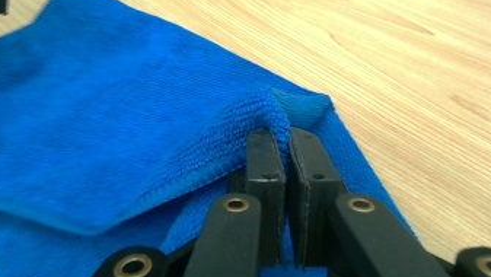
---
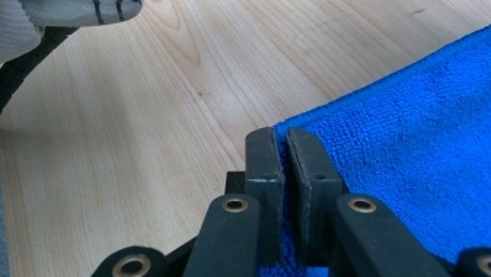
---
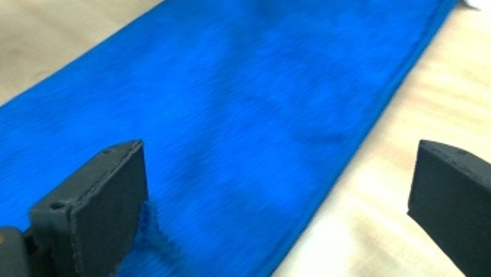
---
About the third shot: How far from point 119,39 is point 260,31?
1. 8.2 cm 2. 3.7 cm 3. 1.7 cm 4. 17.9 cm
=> 1.
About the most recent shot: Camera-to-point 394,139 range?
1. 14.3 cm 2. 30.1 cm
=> 1.
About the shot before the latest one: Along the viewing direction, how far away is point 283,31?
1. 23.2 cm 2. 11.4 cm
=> 1.
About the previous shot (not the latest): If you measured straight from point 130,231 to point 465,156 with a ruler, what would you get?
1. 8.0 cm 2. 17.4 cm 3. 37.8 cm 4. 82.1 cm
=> 2.
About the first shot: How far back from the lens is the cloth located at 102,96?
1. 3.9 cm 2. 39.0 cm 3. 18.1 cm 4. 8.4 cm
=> 3.
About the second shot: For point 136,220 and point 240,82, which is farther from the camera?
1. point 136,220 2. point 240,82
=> 2.
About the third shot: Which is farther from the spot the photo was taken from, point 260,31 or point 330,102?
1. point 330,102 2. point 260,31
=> 2.
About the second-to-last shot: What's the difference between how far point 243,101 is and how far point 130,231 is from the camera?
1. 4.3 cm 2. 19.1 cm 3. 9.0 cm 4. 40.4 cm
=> 1.
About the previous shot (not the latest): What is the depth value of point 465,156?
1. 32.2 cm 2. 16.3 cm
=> 2.
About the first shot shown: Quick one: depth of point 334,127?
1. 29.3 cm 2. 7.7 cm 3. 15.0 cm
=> 3.
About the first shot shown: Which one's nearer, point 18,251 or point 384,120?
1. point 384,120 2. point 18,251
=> 2.
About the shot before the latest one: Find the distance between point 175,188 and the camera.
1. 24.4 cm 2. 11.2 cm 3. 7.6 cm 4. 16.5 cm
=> 4.
